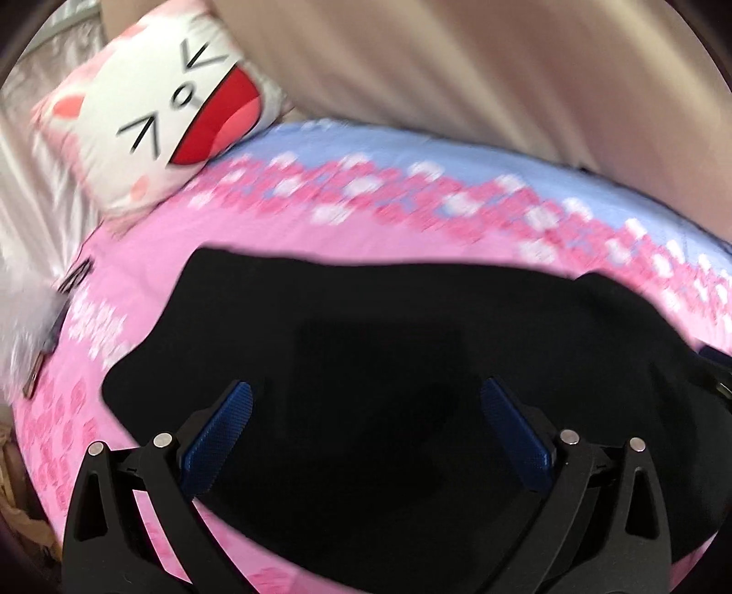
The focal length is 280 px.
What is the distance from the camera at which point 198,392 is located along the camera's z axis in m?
0.142

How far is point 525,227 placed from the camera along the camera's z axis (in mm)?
234

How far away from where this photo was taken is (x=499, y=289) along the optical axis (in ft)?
0.554

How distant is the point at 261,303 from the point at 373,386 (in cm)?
9.0

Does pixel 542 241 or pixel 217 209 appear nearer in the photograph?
pixel 542 241

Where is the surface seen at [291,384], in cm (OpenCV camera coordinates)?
(-4.0, 4.8, 14.7)

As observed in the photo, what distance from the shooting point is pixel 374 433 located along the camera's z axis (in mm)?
128

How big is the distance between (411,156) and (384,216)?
13.3 centimetres

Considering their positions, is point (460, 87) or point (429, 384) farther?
point (460, 87)

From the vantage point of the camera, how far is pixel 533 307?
0.522 ft

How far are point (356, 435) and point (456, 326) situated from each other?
0.277 feet

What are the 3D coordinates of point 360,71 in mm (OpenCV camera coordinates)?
(-5, -296, 283)

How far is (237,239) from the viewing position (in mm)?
252

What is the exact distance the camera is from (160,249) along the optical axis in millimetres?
261

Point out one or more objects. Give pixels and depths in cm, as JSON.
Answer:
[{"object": "pink floral bedsheet", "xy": [284, 229], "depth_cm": 25.4}, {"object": "black pants", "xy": [389, 366], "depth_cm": 15.0}, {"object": "cat-face pillow", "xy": [169, 110], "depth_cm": 25.2}]

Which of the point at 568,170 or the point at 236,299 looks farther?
the point at 568,170

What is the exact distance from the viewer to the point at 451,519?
0.100 metres

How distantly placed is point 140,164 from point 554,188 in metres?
0.554
